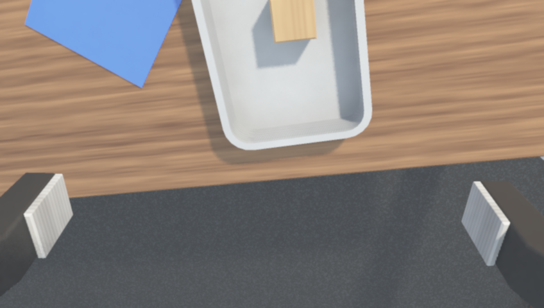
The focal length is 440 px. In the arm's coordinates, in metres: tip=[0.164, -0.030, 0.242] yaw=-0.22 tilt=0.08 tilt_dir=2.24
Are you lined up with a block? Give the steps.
Block: at (292, 20)
Where the gripper would land: (290, 35)
Gap right in the image ~ 0.001 m
Gap up in the image ~ 0.009 m
Image right, in the arm's axes = (cos(yaw), sin(yaw)) = (cos(-0.22), sin(-0.22)) = (0.976, -0.218)
Image up, in the arm's axes = (-sin(yaw), cos(yaw)) = (0.218, 0.976)
Move = gap right * image right + gap up * image up = 0.001 * (0.976, -0.218) + 0.009 * (0.218, 0.976) = (0.003, 0.009) m
Goal = tip + move = (0.164, -0.030) + (0.003, 0.009) = (0.167, -0.021) m
Length of the move = sqrt(0.003**2 + 0.009**2) = 0.009 m
Lined up (within 0.02 m)? 0.009 < 0.02, so yes
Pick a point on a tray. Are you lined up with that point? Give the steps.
Tray: at (286, 74)
Where the gripper would land: (290, 35)
Gap right in the image ~ -0.002 m
Gap up in the image ~ -0.035 m
Image right, in the arm's axes = (cos(yaw), sin(yaw)) = (cos(-0.22), sin(-0.22)) = (0.976, -0.218)
Image up, in the arm's axes = (-sin(yaw), cos(yaw)) = (0.218, 0.976)
Move = gap right * image right + gap up * image up = -0.002 * (0.976, -0.218) + (-0.035) * (0.218, 0.976) = (-0.010, -0.034) m
Goal = tip + move = (0.164, -0.030) + (-0.010, -0.034) = (0.154, -0.064) m
Length of the move = sqrt((-0.010)**2 + (-0.034)**2) = 0.035 m
Lined up (within 0.02 m)? 0.035 >= 0.02, so no
